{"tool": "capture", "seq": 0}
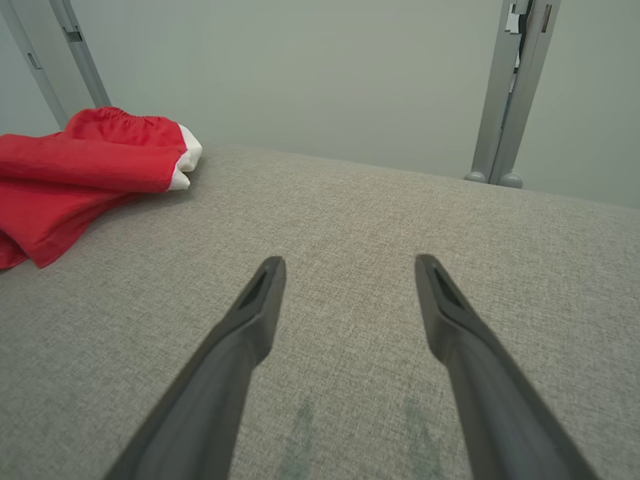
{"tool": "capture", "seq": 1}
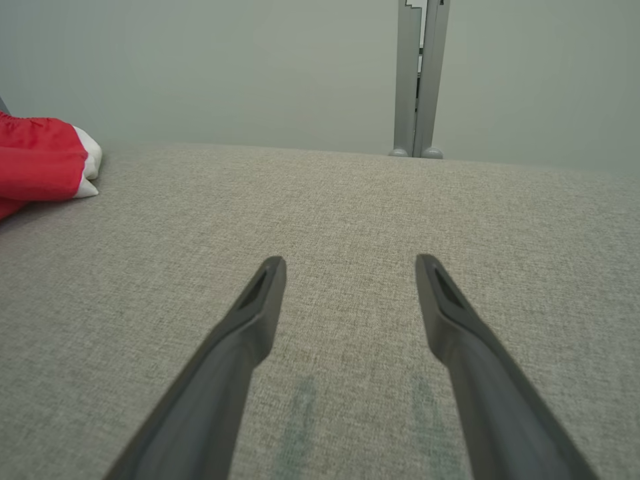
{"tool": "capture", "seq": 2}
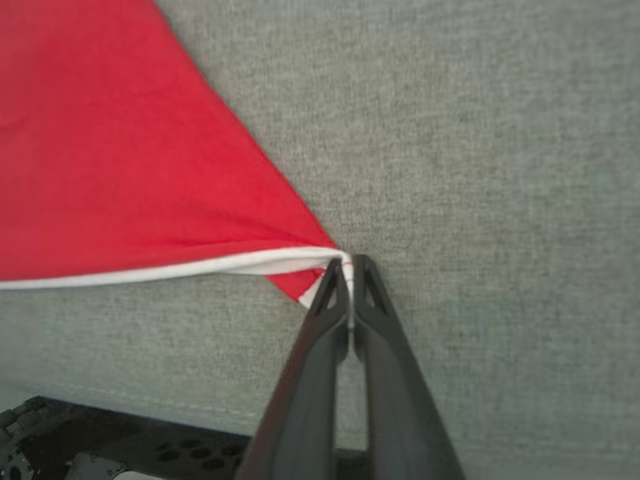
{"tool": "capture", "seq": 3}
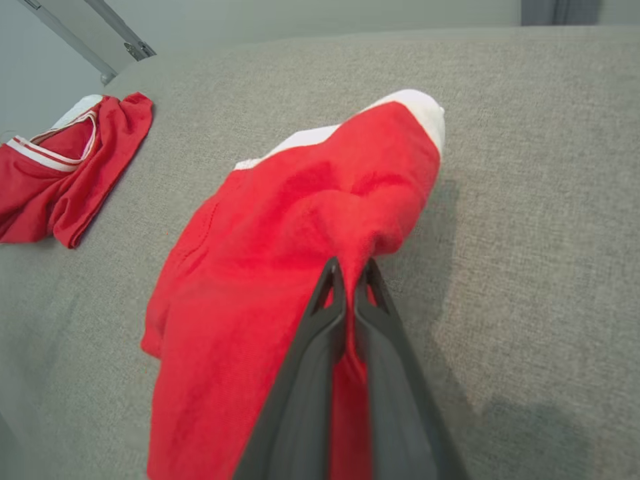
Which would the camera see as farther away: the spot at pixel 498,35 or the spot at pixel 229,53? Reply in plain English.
The spot at pixel 229,53 is deeper.
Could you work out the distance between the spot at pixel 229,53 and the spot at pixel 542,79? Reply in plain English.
roughly 11.7 inches
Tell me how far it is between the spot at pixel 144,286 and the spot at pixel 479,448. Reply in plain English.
Approximately 9.1 inches.
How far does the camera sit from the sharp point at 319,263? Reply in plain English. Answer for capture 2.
About 3.7 inches.
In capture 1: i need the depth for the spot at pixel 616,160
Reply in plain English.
It's about 18.5 inches away.
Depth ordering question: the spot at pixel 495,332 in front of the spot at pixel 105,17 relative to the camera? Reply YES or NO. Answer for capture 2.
YES
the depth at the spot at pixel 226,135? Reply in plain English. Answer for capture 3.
Depth: 11.0 inches.
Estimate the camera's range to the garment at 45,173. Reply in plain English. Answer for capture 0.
About 9.3 inches.
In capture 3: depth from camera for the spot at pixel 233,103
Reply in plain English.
I'd say 11.6 inches.
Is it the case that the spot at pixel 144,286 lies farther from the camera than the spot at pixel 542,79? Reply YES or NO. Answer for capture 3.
YES
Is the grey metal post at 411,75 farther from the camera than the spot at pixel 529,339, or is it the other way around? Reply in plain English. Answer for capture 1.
Farther: the grey metal post at 411,75
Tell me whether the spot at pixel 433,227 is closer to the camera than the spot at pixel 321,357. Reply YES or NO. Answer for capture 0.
NO
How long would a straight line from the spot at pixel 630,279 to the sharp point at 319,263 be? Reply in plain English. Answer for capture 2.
About 3.0 inches apart.
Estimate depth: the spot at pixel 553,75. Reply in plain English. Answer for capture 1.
Roughly 17.2 inches from the viewpoint.
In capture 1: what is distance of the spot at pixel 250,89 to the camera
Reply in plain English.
Around 22.0 inches.
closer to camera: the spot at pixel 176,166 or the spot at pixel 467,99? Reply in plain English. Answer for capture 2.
The spot at pixel 467,99 sits closer.
